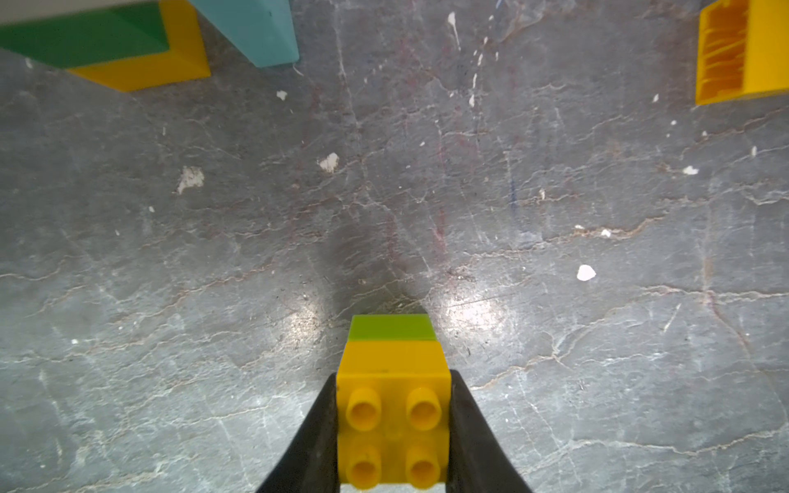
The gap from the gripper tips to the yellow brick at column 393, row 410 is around 2.3 centimeters.
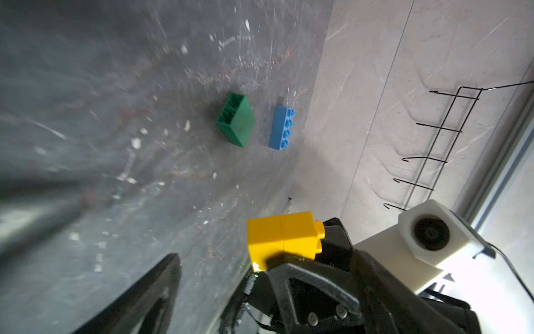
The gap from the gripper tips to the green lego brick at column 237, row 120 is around 10.9 centimeters.
